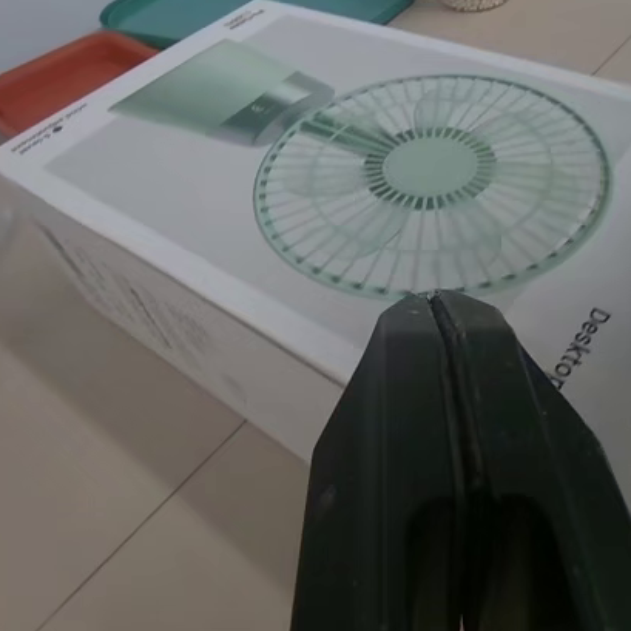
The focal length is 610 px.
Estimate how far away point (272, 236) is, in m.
0.175
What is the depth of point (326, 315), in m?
0.153
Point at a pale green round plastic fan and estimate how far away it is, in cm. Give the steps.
Location: (421, 182)
Edges: (256, 195), (608, 175)
Size in pixels = √((608 - 256)² + (195 - 175)²) = 353 px
Physical size ≈ 10.7 cm
Depth = focal length × physical size / size in pixels = 610 × 10.7 / 353 = 18.5 cm
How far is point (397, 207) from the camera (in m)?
0.179
